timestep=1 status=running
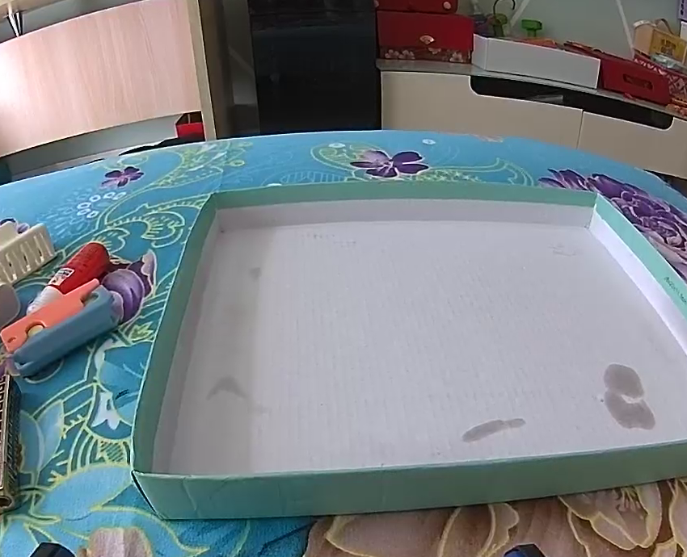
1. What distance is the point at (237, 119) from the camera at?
1.423m
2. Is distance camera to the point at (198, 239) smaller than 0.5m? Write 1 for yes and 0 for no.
1
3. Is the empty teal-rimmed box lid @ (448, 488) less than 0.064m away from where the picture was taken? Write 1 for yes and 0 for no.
0
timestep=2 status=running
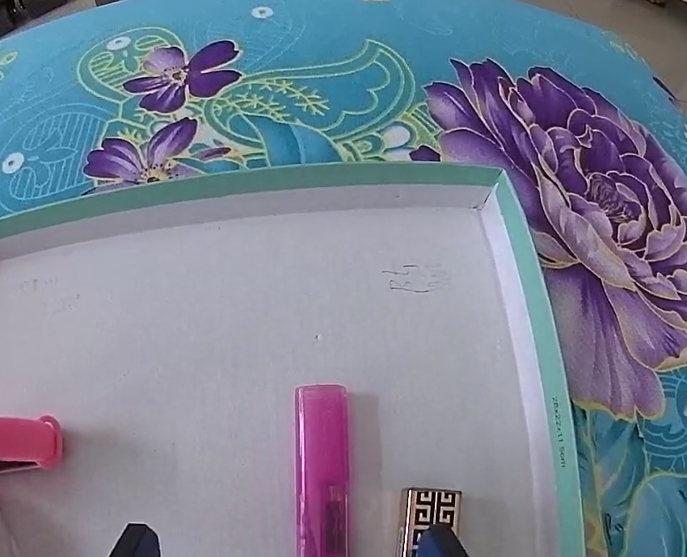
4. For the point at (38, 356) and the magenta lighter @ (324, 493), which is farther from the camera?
the point at (38, 356)
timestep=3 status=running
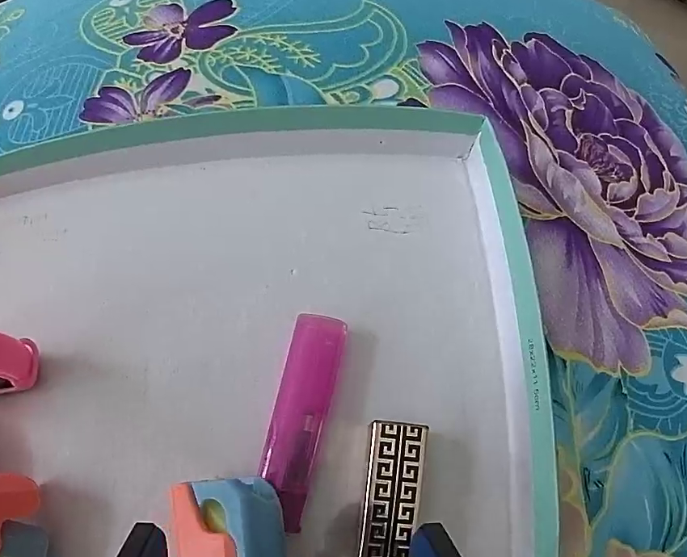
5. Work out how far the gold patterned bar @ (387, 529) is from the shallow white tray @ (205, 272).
0.124m
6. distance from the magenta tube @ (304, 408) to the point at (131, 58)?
0.222m
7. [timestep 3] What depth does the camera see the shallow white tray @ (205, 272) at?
0.200m
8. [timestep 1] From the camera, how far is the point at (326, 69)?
1.271m
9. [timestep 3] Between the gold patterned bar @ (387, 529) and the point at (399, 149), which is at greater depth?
the point at (399, 149)
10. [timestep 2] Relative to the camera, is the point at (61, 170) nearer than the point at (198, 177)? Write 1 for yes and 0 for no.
0
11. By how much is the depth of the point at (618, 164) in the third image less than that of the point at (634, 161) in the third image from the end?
1.236m
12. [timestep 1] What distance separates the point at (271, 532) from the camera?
0.159m
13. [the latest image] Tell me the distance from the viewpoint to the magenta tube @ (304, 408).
0.170m
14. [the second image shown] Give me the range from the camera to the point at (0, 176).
0.231m
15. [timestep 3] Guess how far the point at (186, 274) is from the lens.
0.199m
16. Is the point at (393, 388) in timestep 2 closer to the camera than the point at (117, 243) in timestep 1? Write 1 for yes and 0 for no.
1
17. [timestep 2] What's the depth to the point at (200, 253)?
0.213m
